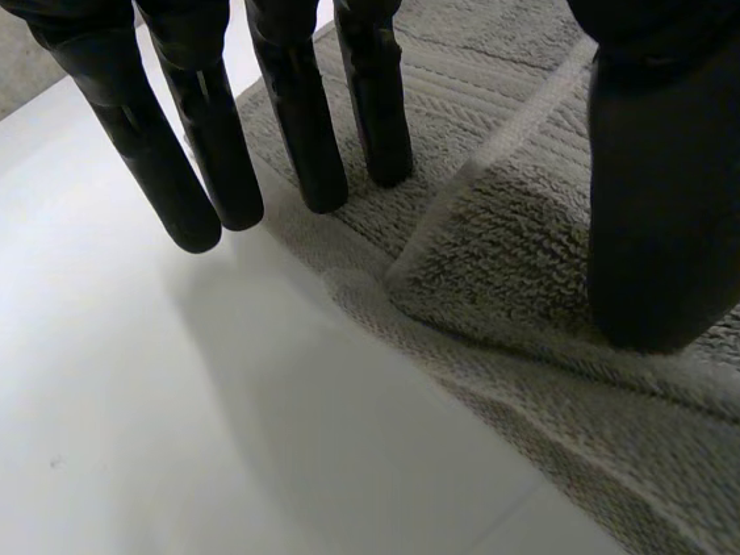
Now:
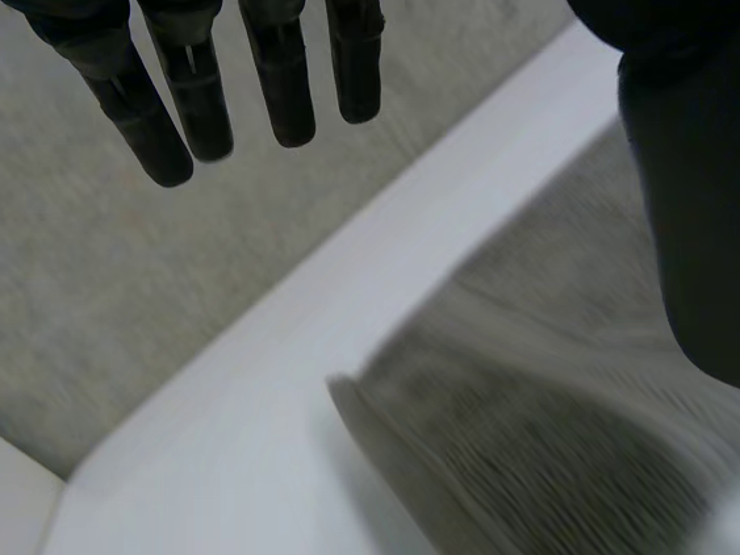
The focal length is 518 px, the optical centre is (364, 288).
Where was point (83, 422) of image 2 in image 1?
out of view
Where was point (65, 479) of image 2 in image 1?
out of view
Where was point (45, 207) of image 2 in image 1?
out of view
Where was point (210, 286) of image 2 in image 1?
[1, 34]
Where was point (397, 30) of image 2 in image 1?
out of view
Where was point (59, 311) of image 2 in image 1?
out of view
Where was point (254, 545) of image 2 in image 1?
[42, 321]
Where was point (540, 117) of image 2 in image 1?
out of view
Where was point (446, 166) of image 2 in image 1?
out of view
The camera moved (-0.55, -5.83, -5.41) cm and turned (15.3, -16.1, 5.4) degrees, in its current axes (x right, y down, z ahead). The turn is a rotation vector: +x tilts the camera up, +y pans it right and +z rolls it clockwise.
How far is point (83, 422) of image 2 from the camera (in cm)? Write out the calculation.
Match in image 1: out of view, so can't triangulate
Estimated depth ≈ 58.7 cm
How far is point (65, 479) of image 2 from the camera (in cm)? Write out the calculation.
Match in image 1: out of view, so can't triangulate
Estimated depth ≈ 58.2 cm
